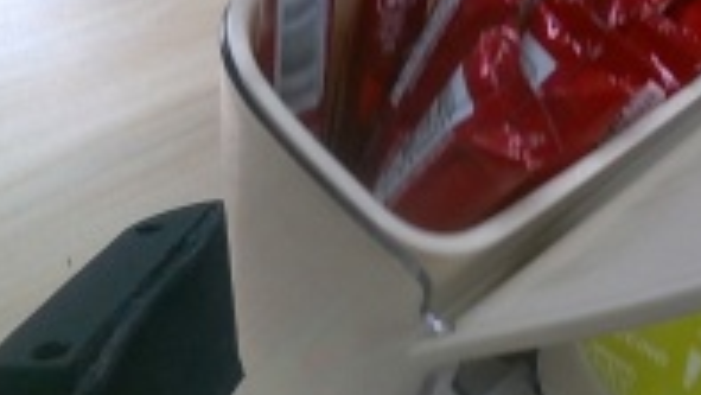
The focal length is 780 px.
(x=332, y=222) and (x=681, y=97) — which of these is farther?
(x=681, y=97)

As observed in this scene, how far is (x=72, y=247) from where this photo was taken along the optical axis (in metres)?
0.270

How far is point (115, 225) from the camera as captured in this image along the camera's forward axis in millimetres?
278

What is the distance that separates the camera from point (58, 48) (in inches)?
13.11

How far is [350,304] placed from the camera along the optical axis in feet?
0.439

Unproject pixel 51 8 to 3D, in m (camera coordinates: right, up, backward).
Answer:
(-0.127, 0.081, -0.348)

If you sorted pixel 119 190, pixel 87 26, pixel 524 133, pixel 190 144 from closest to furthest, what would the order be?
pixel 524 133 → pixel 119 190 → pixel 190 144 → pixel 87 26

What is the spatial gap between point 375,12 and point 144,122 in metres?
0.179

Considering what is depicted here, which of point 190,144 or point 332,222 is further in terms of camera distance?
point 190,144

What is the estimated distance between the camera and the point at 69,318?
7.3 cm

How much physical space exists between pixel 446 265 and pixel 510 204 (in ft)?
0.064

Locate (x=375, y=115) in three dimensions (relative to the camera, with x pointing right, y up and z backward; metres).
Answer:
(0.006, 0.018, -0.170)

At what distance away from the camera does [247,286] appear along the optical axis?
0.170 metres

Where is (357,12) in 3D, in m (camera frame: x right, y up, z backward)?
(0.002, 0.038, -0.160)

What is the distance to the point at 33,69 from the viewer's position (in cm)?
32.3

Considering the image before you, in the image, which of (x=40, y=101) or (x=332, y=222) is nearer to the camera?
(x=332, y=222)

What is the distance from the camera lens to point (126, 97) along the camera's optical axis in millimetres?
320

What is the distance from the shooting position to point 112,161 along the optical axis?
0.972 ft

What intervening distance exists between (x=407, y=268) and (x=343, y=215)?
1.3 cm

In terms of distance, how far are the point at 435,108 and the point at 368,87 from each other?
0.035 metres

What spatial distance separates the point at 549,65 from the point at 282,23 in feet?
0.157

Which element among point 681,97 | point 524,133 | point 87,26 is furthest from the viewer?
point 87,26
